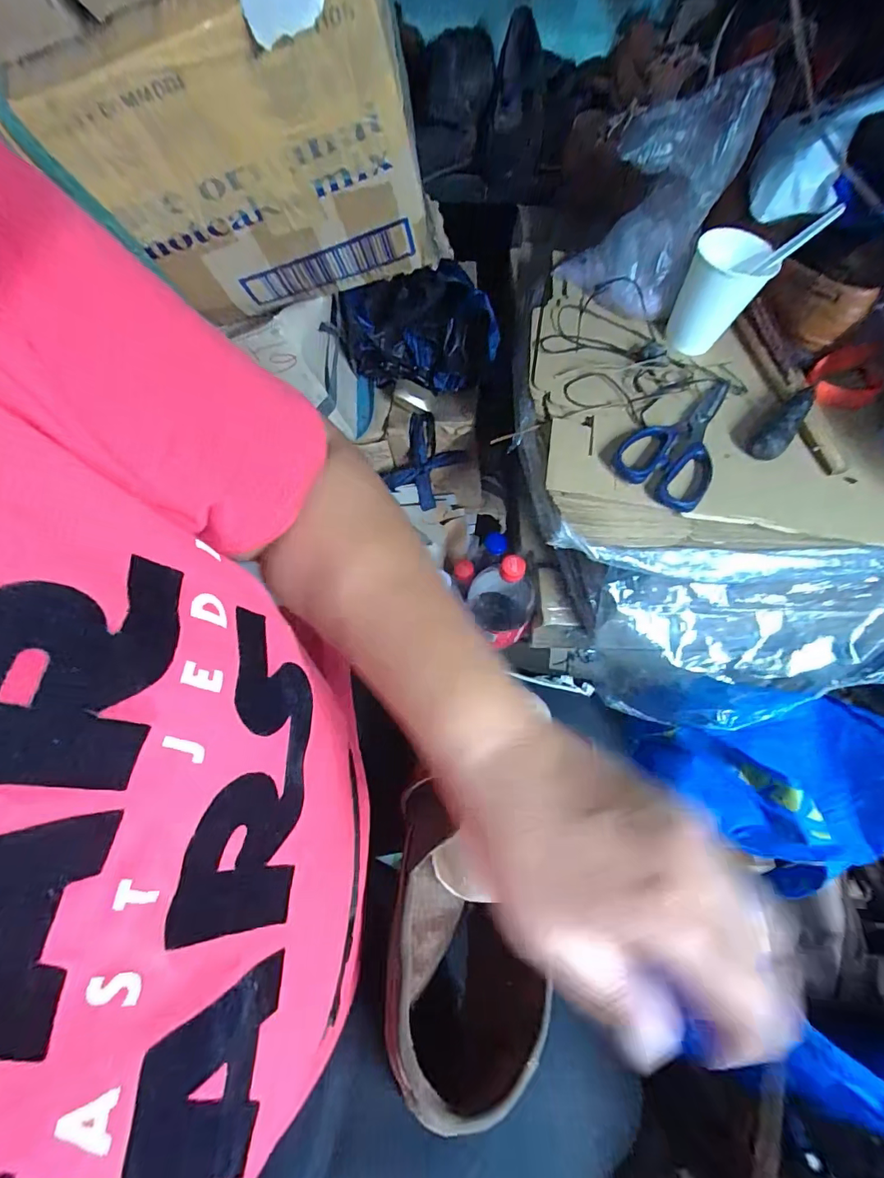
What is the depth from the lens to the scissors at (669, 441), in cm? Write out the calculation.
Opposite edges: (729, 383), (653, 500)
Actual span parallel to the image plane ~ 13.0 cm
Span in pixels = sqrt((729 - 653)**2 + (500 - 383)**2) = 140 px
Focal length ~ 470 px
Distance from the camera = focal length * actual span / span in pixels = 470 * 13.0 / 140 = 43.6 cm
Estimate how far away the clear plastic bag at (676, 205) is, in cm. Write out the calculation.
Opposite edges: (758, 59), (628, 317)
Actual span parallel to the image plane ~ 27.5 cm
Span in pixels = sqrt((758 - 628)**2 + (317 - 59)**2) = 289 px
Distance from the camera = focal length * actual span / span in pixels = 470 * 27.5 / 289 = 44.7 cm
